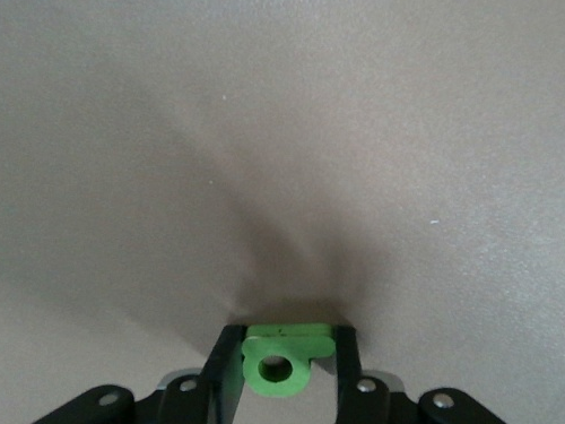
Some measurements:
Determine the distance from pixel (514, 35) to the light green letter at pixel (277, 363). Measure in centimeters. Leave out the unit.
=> 13.5
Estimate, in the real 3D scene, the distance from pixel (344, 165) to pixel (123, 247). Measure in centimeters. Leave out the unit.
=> 8.0
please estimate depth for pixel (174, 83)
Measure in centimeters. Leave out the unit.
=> 14.0
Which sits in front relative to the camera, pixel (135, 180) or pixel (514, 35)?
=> pixel (514, 35)
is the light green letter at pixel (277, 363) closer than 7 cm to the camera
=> no
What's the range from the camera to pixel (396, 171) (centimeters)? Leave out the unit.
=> 14.0
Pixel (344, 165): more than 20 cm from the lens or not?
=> no
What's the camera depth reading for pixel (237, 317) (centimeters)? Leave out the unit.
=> 15.8
